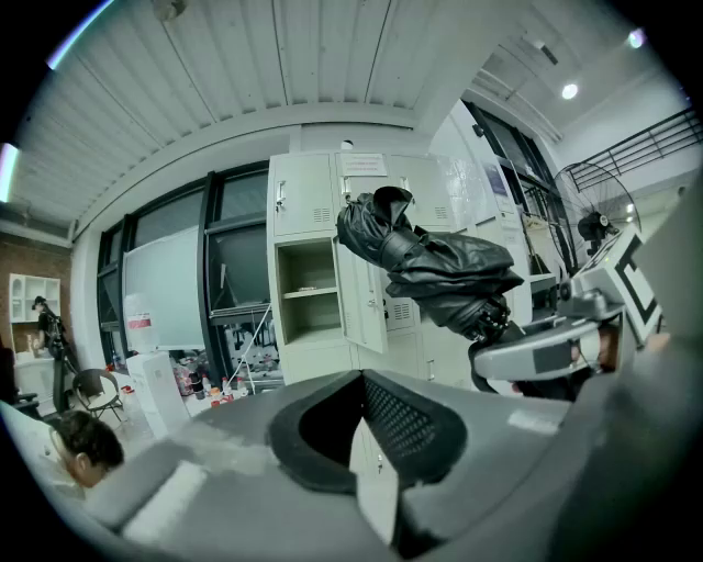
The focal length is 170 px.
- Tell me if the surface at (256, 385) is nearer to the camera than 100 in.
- yes
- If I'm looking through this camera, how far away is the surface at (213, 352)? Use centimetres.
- 110.3 cm
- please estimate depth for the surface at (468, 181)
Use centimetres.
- 64.4 cm
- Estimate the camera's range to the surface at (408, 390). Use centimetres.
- 7.4 cm
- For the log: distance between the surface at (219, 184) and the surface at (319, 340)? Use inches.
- 76.6 in
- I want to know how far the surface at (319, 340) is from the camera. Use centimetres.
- 64.5 cm
